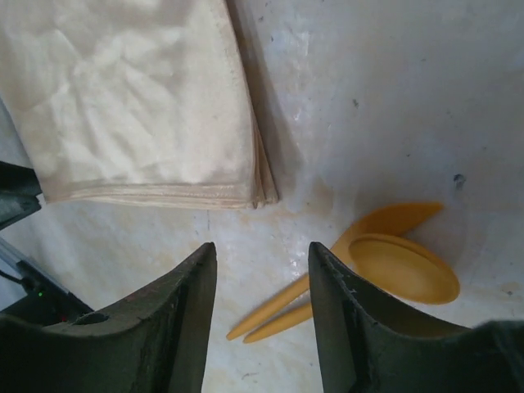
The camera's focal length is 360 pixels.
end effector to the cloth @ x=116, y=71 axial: 105 mm.
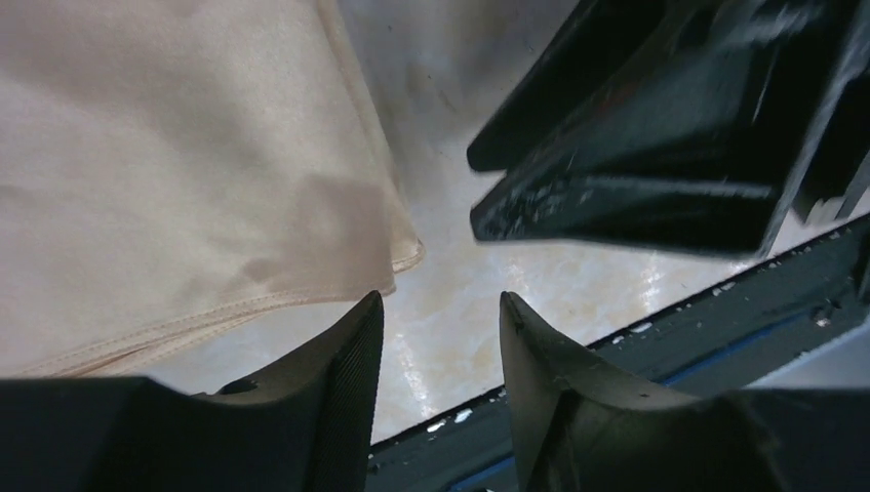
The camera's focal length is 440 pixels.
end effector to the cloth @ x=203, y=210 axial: 33 mm.
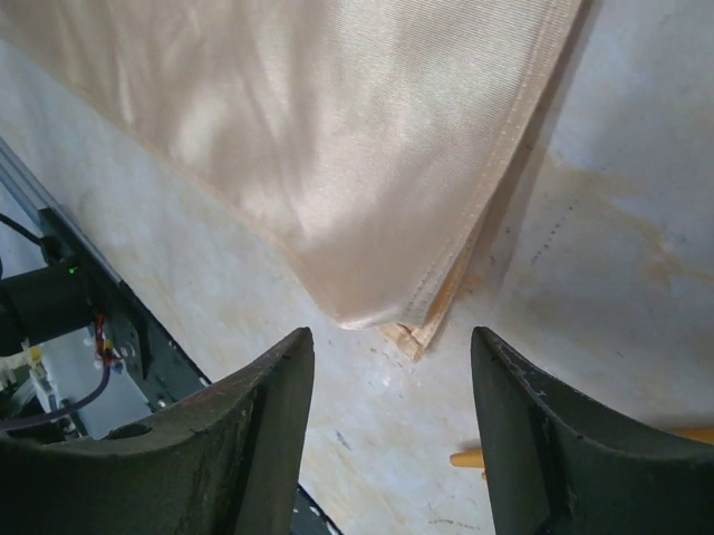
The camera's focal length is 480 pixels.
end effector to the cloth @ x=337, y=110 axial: 73 mm.
